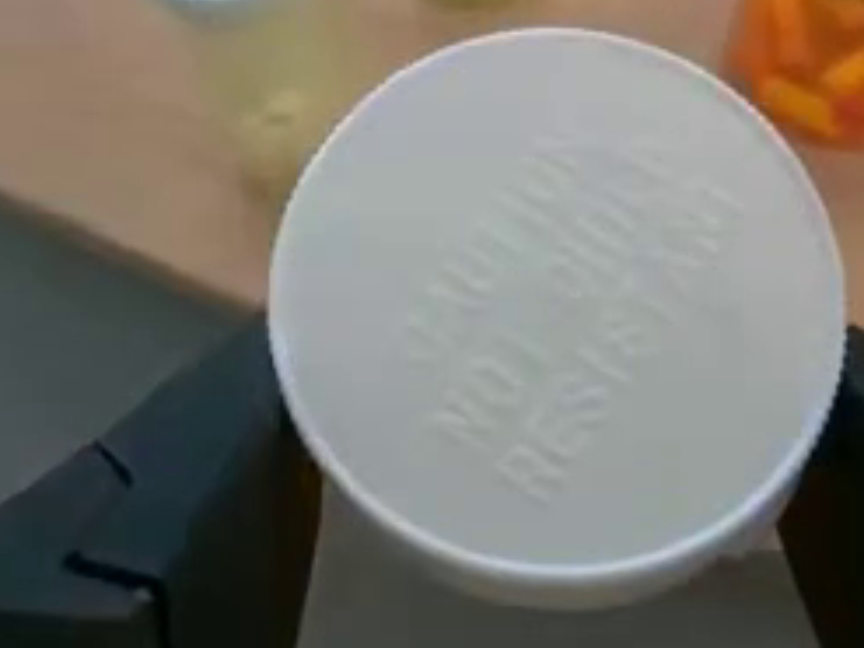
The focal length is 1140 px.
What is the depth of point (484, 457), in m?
0.084
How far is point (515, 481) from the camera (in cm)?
8.3
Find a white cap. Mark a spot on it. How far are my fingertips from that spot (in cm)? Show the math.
Where the fingertips would meet: pixel (567, 365), depth ≈ 10.9 cm
White cap: pixel (561, 274), depth ≈ 8.9 cm
Ahead = object depth - fingertip depth = 8.9 - 10.9 = -2.0 cm
Right of the fingertips ≈ -0.2 cm
Down from the fingertips ≈ -1.0 cm
Straight-line distance = √(ahead² + right² + down²) = √((-2.0)² + (-0.2)² + (-1.0)²) = 2.2 cm
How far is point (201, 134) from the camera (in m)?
0.213
